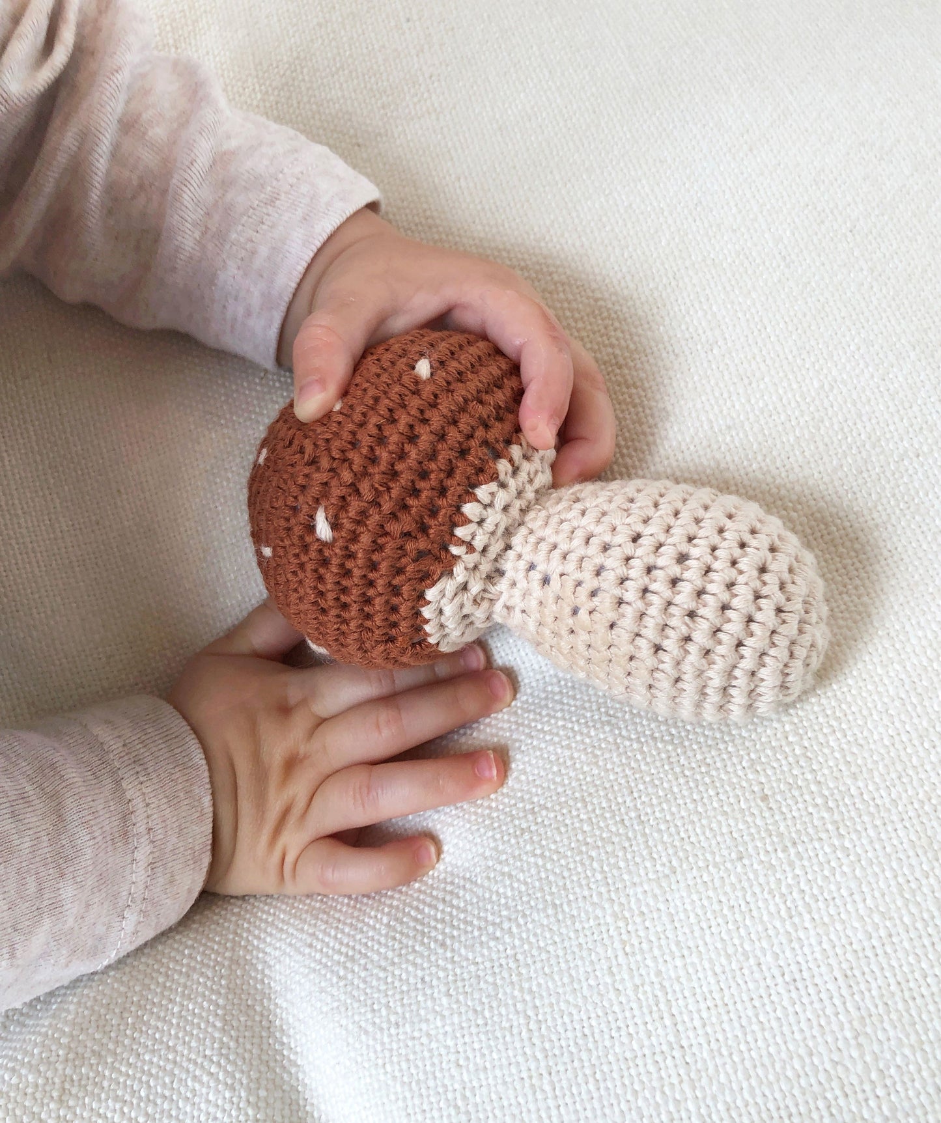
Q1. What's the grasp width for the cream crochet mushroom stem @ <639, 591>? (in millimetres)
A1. 52 millimetres

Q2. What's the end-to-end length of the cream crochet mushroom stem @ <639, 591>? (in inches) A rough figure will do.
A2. 4 inches

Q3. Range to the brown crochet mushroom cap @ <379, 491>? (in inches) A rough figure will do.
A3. 11 inches

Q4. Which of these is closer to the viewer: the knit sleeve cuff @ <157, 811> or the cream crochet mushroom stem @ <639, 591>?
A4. the cream crochet mushroom stem

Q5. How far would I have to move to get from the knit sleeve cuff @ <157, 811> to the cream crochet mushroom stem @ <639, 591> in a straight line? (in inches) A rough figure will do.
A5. 6 inches

